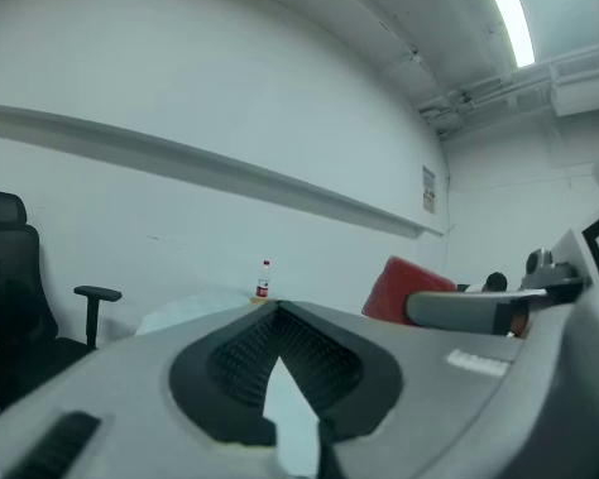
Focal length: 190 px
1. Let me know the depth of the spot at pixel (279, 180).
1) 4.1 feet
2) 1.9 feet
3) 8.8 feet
1) 4.1 feet
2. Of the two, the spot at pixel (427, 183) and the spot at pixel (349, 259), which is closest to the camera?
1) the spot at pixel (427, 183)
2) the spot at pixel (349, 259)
2) the spot at pixel (349, 259)
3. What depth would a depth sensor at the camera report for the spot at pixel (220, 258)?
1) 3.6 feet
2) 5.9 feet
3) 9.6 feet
1) 3.6 feet
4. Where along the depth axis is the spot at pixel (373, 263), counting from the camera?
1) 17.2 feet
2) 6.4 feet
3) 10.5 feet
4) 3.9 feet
2) 6.4 feet
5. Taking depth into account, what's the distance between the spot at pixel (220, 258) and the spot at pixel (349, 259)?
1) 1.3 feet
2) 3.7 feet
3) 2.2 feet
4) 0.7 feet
2) 3.7 feet
